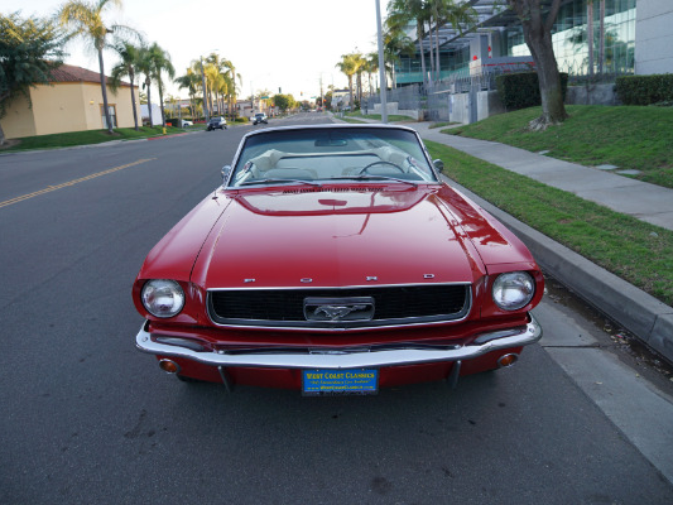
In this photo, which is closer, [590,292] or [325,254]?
[325,254]

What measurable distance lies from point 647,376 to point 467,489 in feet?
5.26

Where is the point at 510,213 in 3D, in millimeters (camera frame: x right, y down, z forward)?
(2121, -469, 6886)

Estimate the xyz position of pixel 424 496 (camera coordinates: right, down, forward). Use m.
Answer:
(0.36, 1.00, 2.31)

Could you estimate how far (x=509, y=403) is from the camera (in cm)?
303

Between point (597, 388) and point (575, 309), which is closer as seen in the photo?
point (597, 388)

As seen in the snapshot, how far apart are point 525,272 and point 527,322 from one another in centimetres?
25

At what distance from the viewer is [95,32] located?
127 feet

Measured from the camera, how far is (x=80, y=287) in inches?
201

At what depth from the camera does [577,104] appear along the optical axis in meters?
18.6

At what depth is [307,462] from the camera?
2.55m

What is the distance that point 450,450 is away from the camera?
8.62ft

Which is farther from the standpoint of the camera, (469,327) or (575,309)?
(575,309)

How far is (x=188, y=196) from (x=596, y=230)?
6.78m

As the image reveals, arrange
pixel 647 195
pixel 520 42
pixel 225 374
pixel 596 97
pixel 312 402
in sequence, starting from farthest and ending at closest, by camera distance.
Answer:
pixel 520 42, pixel 596 97, pixel 647 195, pixel 312 402, pixel 225 374

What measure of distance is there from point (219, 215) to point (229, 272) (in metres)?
0.92

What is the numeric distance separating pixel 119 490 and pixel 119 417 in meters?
0.64

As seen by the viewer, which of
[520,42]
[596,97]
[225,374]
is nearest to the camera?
[225,374]

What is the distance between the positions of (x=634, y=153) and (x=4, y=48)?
35.4m

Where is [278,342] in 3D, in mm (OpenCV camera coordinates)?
(-264, 410, 2544)

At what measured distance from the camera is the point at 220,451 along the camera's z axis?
265 cm

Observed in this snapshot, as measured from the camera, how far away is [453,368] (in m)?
2.52

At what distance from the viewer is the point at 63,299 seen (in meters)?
4.81
